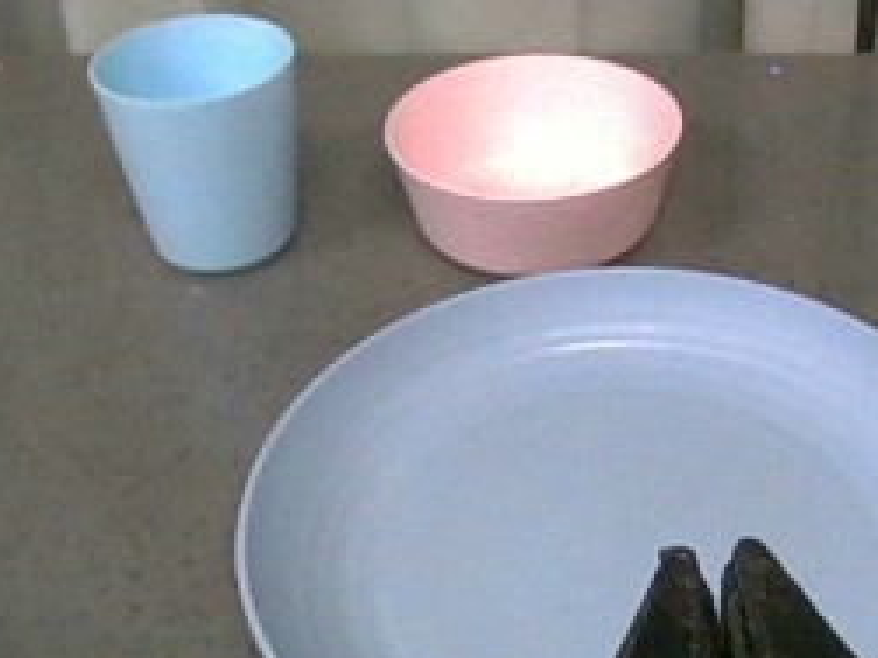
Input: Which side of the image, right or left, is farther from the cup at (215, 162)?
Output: right
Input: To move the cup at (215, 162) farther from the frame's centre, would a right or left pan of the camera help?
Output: right
